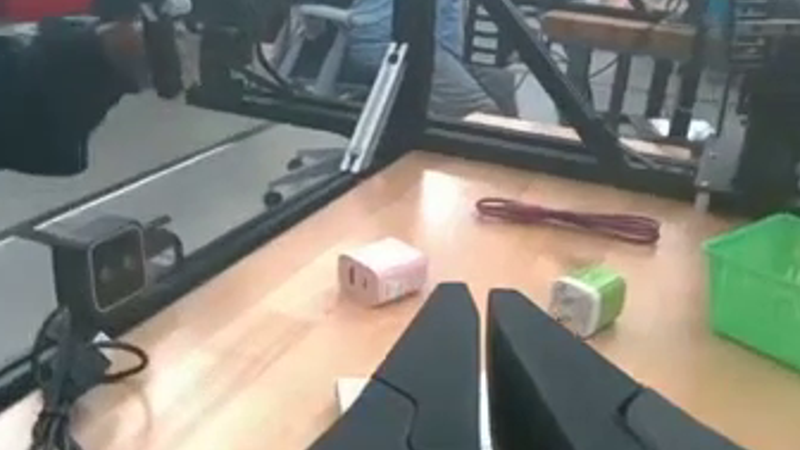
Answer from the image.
<question>Relative to where the hand is now, is the white charger block at column 384, row 267 left or right?
a. left b. right</question>
<answer>a</answer>
<question>What's the forward offset of the white charger block at column 384, row 267 from the fingertips along the tool axis?
a. 8.1 inches b. 13.8 inches c. 39.9 inches d. 23.5 inches</question>
<answer>b</answer>
